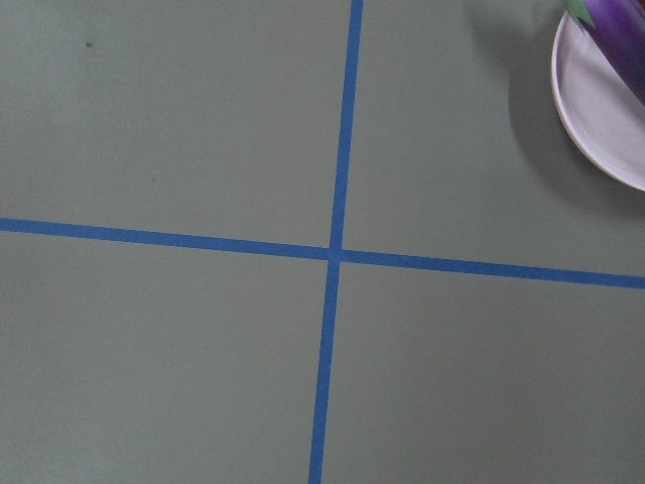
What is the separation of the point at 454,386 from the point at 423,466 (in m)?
0.068

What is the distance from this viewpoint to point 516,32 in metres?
0.397

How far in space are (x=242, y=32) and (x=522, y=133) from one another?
24.9cm

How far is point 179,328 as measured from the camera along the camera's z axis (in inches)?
14.69

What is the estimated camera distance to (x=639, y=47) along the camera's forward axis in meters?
0.342

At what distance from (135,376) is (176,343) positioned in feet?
0.135

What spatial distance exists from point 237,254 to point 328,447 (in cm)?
17.0

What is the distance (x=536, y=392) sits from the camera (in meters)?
0.380

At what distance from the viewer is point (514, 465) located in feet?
1.235

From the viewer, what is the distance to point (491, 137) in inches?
15.39

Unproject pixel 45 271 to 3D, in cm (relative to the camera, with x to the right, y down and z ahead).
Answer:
(-22.0, 2.2, 37.2)

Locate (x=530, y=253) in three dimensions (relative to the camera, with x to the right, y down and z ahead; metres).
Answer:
(0.172, 0.008, 0.387)

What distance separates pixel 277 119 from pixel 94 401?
269 millimetres

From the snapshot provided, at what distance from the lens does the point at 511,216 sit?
388 millimetres

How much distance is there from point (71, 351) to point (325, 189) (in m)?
0.240

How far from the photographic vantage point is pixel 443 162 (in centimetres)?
38.9

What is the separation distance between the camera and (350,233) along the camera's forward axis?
38.3 centimetres

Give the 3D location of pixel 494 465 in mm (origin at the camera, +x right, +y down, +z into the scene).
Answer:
(138, 178, 376)
